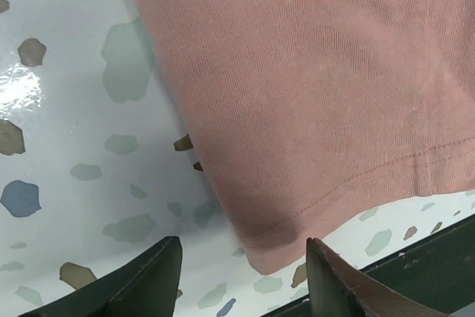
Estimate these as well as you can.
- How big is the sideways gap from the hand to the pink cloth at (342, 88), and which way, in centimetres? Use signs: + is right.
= +4
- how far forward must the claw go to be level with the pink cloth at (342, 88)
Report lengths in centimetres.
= 4
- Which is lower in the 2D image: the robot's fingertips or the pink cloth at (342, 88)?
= the robot's fingertips
